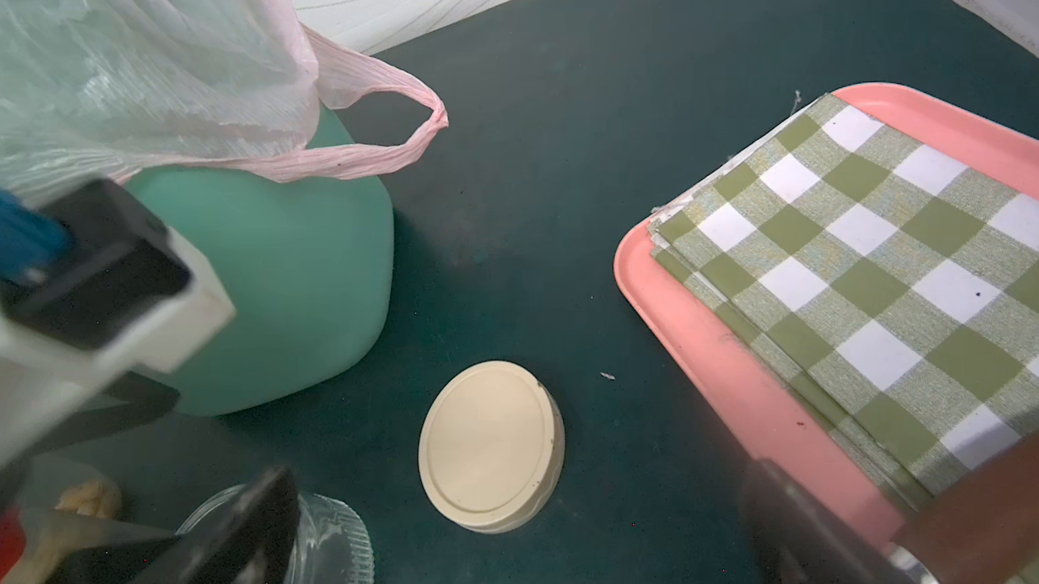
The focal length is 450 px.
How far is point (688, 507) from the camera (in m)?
0.214
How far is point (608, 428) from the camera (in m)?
0.246
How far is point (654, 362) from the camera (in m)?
0.258
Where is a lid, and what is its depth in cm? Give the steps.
Location: (493, 425)
Endpoints: (425, 421), (560, 472)
Apparent span = √((560 - 425)² + (472 - 421)²) = 144 px
Actual span ≈ 8.2 cm
Distance from the camera = focal length × actual span / apparent span = 450 × 8.2 / 144 = 25.6 cm
